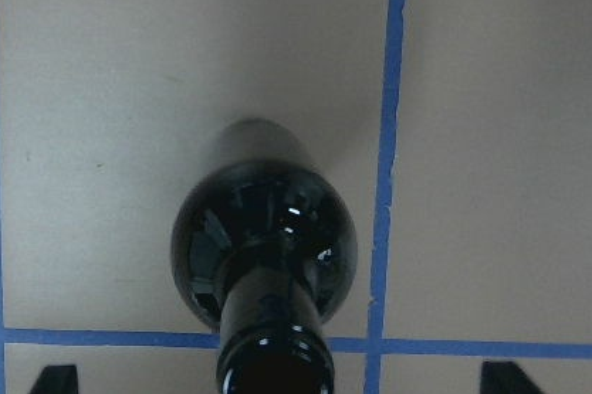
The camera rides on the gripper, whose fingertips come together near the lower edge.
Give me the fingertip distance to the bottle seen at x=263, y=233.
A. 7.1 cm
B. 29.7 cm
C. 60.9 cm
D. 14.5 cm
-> A.
